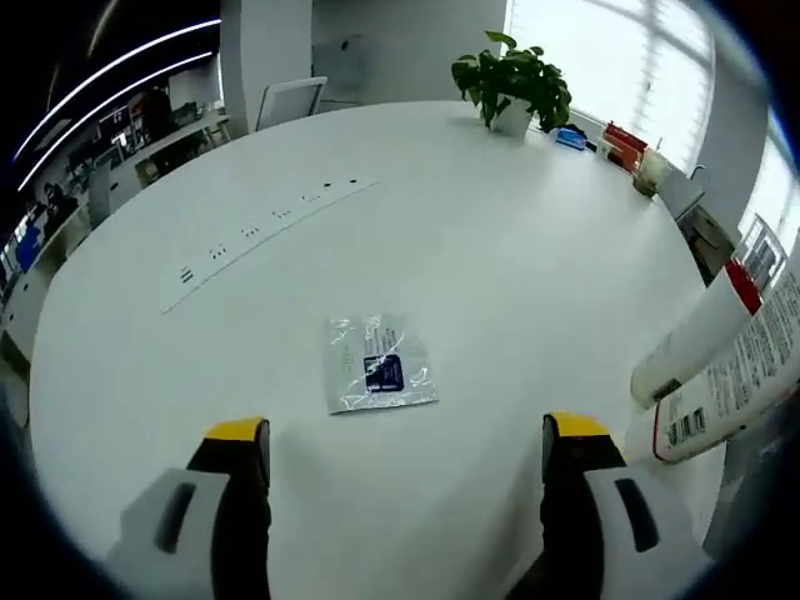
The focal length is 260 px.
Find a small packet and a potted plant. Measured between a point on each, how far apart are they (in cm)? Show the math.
Small packet: pixel (376, 359), depth ≈ 15.8 cm
Potted plant: pixel (515, 86), depth ≈ 46.7 cm
Gap in the image plane ≈ 65.3 cm
Depth gap = 46.7 − 15.8 = 30.9 cm
Distance = √(gap in the image plane² + depth gap²) = √(65.3² + 30.9²) = 72.2 cm
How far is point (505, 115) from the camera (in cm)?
58.0
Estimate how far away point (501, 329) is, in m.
0.178
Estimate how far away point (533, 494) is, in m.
0.104
